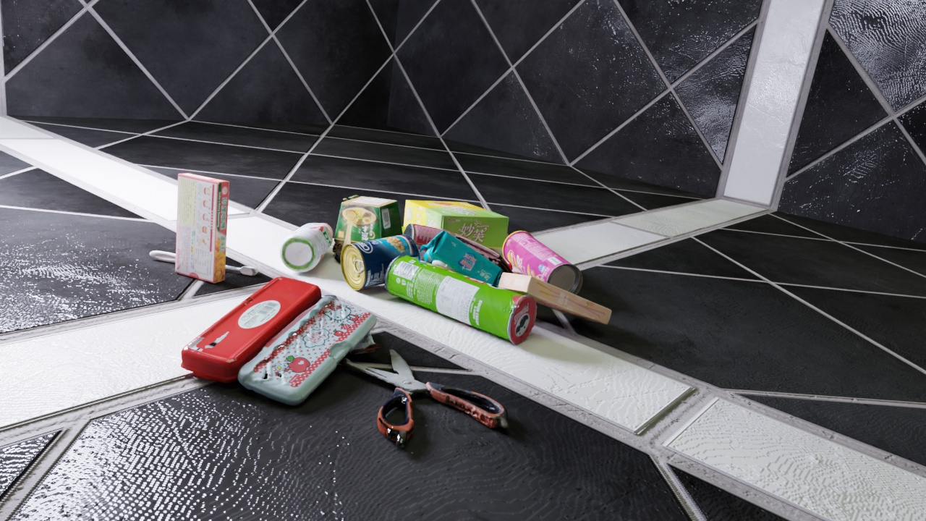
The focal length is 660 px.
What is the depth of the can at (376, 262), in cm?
108.5
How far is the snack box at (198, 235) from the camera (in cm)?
100.7
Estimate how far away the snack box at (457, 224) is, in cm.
143.2
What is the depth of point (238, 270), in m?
1.064
